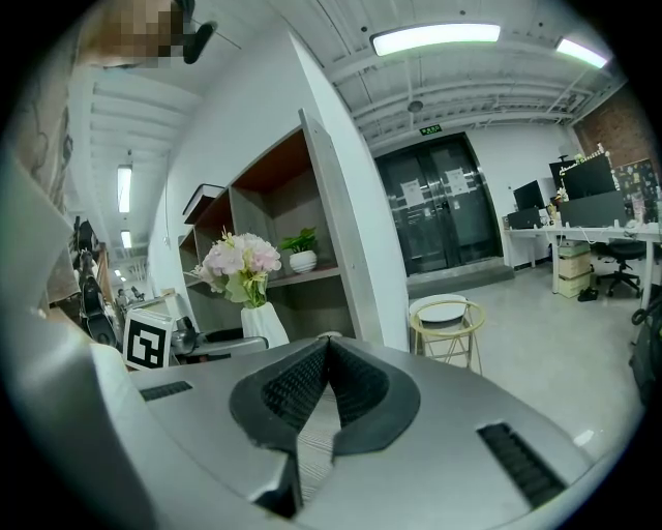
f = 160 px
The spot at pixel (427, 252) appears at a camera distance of 8.6 feet.
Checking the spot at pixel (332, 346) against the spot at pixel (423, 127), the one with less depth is the spot at pixel (332, 346).
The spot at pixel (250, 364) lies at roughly 0.2 feet from the camera.
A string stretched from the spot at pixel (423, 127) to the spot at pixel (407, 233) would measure 6.0 feet.
